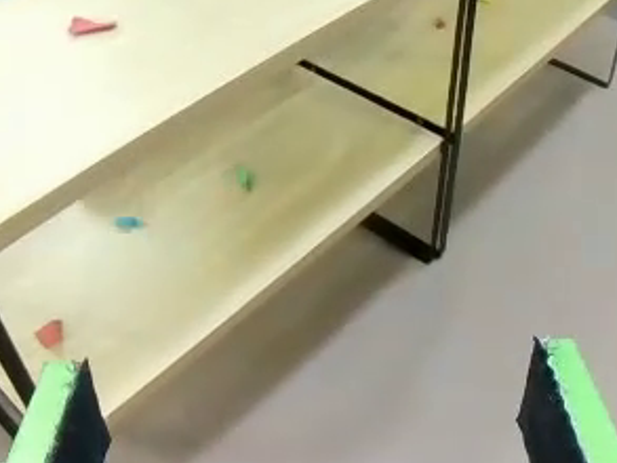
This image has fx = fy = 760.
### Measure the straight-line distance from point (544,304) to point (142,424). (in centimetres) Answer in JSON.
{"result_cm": 39.1}

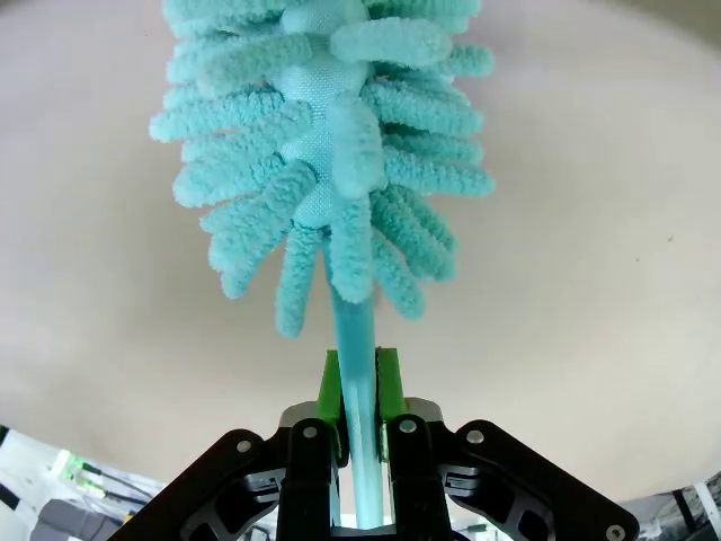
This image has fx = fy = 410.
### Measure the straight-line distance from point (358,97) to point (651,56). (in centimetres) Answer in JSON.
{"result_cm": 17.5}

